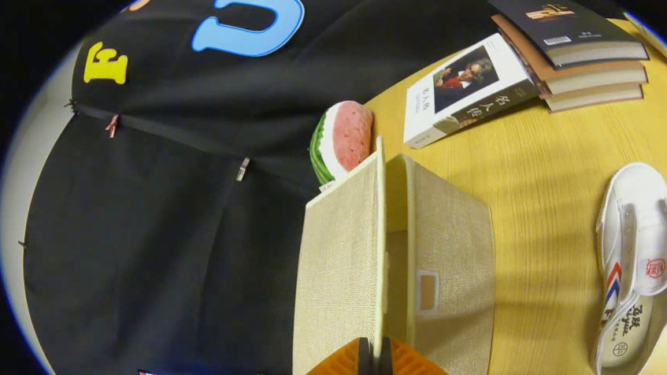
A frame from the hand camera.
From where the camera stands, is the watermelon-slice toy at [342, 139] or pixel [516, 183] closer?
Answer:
Pixel [516, 183]
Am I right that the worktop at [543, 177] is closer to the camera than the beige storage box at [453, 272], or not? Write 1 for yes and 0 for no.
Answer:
0
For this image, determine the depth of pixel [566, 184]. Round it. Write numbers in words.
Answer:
Twenty-two centimetres
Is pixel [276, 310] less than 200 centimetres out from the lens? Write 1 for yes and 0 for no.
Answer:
1
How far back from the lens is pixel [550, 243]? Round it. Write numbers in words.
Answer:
Twenty-two centimetres
